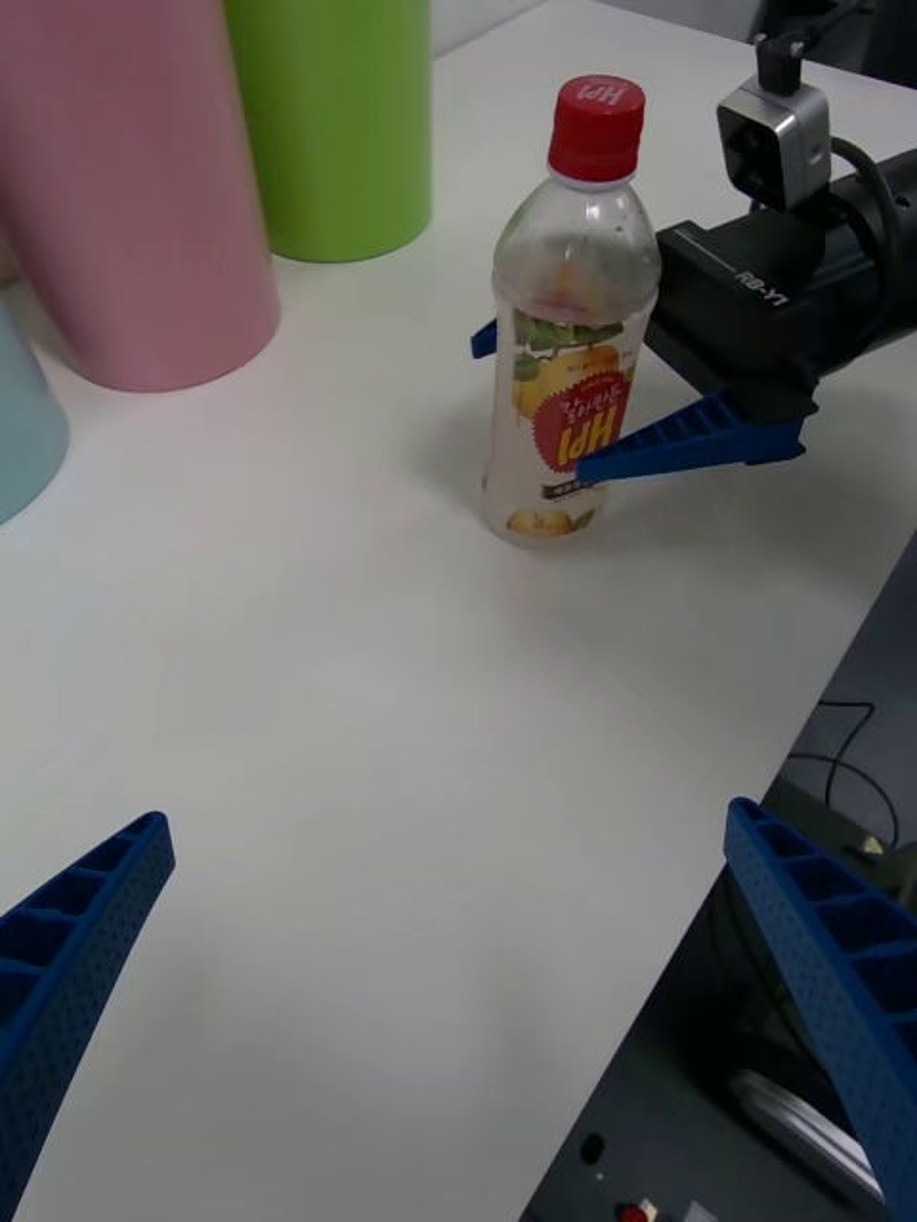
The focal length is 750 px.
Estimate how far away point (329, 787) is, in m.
0.326
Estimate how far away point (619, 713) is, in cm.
34.0
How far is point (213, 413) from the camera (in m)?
0.459
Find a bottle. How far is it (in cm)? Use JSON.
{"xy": [566, 363], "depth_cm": 30.1}
